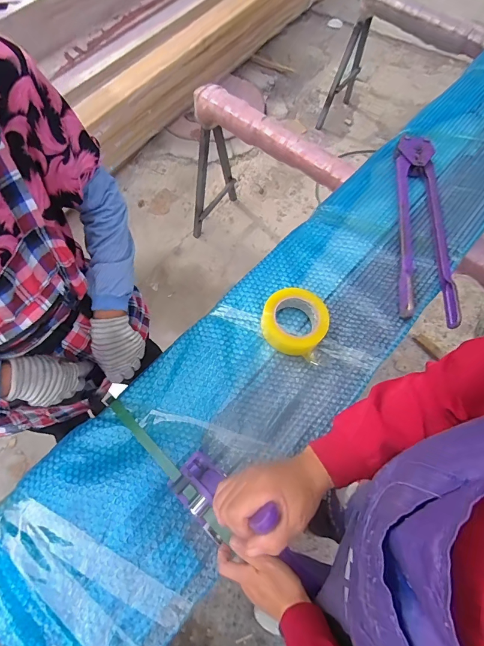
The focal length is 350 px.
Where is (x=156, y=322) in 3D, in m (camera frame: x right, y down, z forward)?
(-0.383, -0.004, 1.519)

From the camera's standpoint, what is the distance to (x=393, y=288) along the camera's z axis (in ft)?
2.424

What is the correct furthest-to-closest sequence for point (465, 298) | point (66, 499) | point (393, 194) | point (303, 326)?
point (465, 298), point (393, 194), point (303, 326), point (66, 499)

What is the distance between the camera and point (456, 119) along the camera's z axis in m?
1.049

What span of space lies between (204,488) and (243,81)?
236.6 cm

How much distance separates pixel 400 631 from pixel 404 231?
0.763 metres

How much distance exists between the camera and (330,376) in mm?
641

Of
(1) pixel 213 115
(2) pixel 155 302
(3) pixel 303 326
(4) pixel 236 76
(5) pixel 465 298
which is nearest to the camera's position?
(3) pixel 303 326

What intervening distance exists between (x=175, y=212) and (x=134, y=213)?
20.6 cm

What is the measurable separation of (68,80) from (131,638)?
8.246 feet

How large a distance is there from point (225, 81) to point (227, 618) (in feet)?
8.362

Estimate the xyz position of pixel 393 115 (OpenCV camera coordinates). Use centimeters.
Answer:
(93.8, -129.7, 223.0)

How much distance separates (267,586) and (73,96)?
2649mm

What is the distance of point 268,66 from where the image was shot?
2.211m

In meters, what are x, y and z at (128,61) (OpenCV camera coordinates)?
(-0.749, -1.707, 2.220)

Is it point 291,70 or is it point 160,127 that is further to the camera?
point 291,70

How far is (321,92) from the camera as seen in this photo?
87.72 inches

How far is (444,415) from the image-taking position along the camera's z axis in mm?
396

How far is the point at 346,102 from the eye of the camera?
2.207 meters

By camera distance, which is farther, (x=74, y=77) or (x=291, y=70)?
(x=291, y=70)

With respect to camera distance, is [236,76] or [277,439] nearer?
[277,439]

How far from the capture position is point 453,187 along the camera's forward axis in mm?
906

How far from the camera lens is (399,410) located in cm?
40.8
